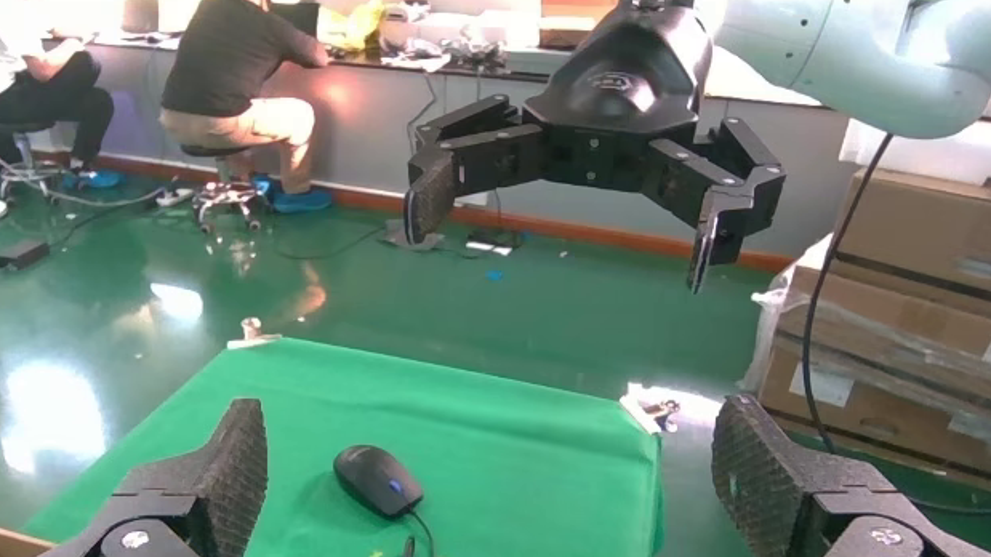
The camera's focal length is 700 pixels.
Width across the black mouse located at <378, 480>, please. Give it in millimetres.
57 mm.

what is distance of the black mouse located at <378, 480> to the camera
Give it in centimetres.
71.9 cm.

